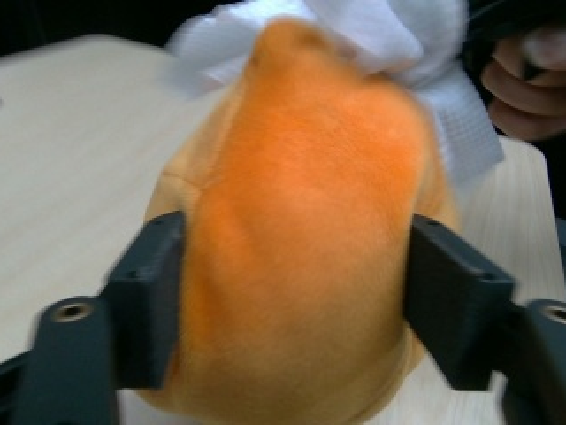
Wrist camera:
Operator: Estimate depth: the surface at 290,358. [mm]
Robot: 83
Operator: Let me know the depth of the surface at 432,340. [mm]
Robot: 83
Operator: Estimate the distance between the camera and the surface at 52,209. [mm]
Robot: 244
